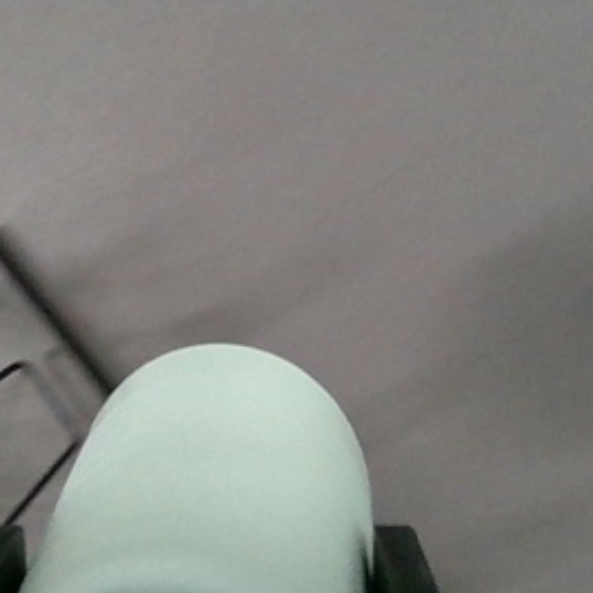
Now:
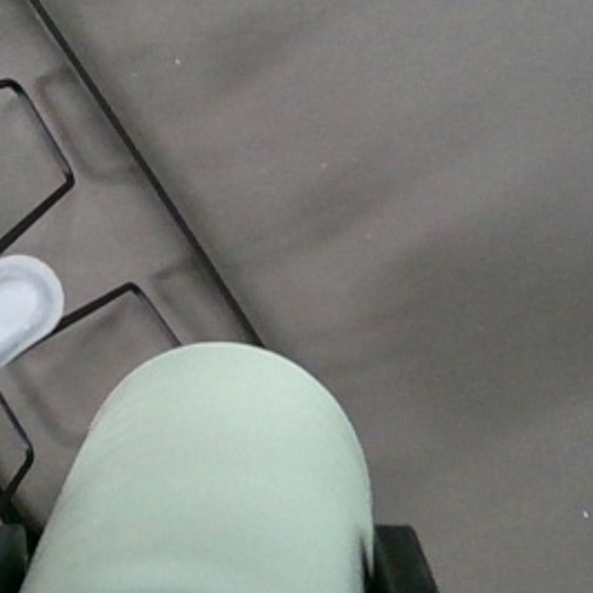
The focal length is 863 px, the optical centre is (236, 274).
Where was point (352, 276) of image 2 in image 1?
hidden
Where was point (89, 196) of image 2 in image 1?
hidden
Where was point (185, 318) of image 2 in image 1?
hidden
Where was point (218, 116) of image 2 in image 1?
hidden
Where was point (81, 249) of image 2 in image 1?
hidden
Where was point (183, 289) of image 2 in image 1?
hidden
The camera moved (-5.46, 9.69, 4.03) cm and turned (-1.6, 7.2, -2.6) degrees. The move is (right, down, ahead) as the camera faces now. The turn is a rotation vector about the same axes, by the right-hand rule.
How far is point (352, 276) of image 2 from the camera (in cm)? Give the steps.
Match in image 1: hidden, so can't triangulate
Depth ≈ 33.9 cm
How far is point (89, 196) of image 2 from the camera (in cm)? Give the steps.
Match in image 1: hidden, so can't triangulate
Depth ≈ 33.4 cm
